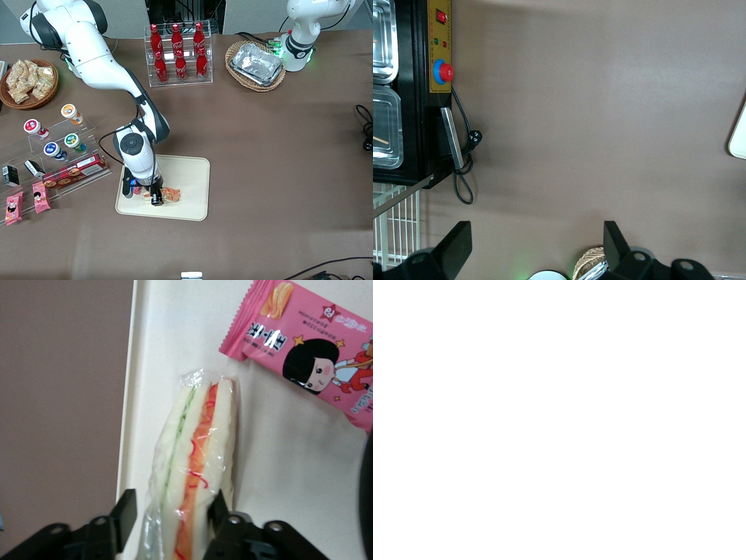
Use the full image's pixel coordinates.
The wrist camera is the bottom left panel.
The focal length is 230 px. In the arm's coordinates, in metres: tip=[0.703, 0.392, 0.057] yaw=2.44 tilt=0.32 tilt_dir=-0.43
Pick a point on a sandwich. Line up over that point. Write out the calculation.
Sandwich: at (196, 472)
Going straight down, the gripper lands at: (175, 497)
Error right in the picture ≈ 0.019 m
Error up in the picture ≈ 0.026 m
Picture right, in the arm's axes = (cos(yaw), sin(yaw)) = (cos(2.44), sin(2.44)) = (-0.764, 0.645)
Picture up, in the arm's axes = (-sin(yaw), cos(yaw)) = (-0.645, -0.764)
Move = error right × picture right + error up × picture up = 0.019 × (-0.764, 0.645) + 0.026 × (-0.645, -0.764) = (-0.031, -0.008) m
Target = tip + move = (0.703, 0.392) + (-0.031, -0.008) = (0.672, 0.384) m
Length of the move = √((-0.031)² + (-0.008)²) = 0.032 m
Lined up already (within 0.02 m)? 0.032 ≥ 0.02, so no
